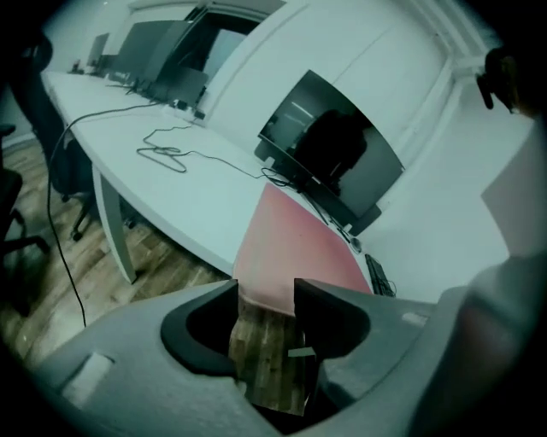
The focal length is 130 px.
Query: Tell me which of the point at (291, 247) and the spot at (354, 235) is more distant from the lens.
Result: the spot at (354, 235)
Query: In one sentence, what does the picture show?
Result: A gripper's view of a white office desk with monitors, black cables and a flat pink item in front of the jaws.
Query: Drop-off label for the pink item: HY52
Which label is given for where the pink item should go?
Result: The pink item should go to HY52.
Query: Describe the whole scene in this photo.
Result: A tilted wide-angle view shows an office with a long white desk against a pale wall, with screens and loose black cables on it. A flat pink sheet-like item is just beyond the dark gripper jaws at the bottom. Dark office chairs stand on a wood-look floor at the left.
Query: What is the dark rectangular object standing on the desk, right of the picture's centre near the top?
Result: A computer monitor
Query: Which one is deeper in the image, the spot at (278, 302) or the spot at (190, 116)?
Result: the spot at (190, 116)
Query: The spot at (232, 181) is less than 42 centimetres from camera, true?
Result: yes
